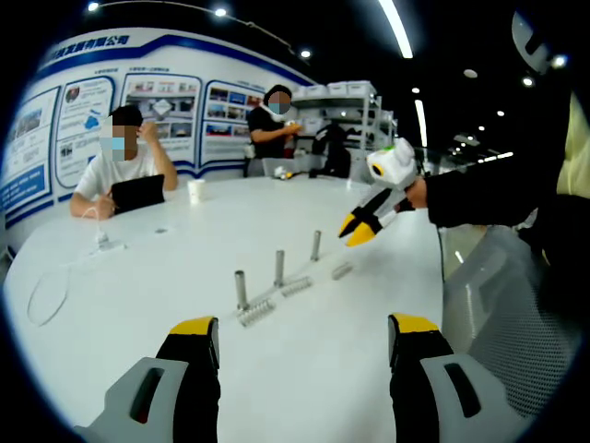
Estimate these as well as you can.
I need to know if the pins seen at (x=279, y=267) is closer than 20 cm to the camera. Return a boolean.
false
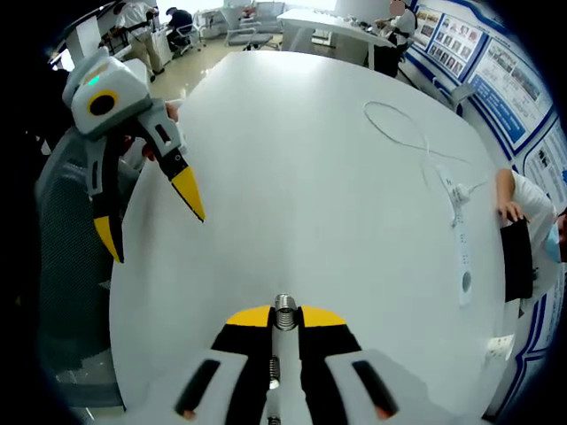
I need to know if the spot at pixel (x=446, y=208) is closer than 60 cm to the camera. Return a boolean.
true
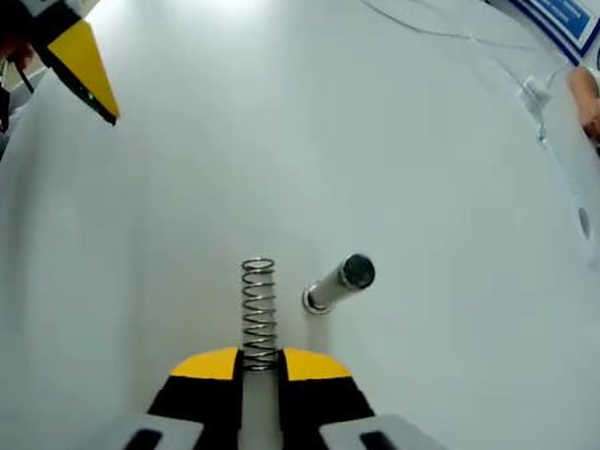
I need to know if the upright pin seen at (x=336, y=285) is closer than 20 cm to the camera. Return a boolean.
true
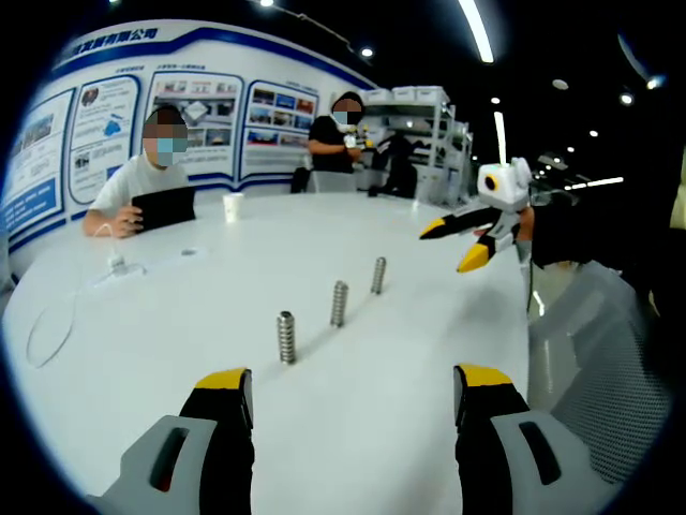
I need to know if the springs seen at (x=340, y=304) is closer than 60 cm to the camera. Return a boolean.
true
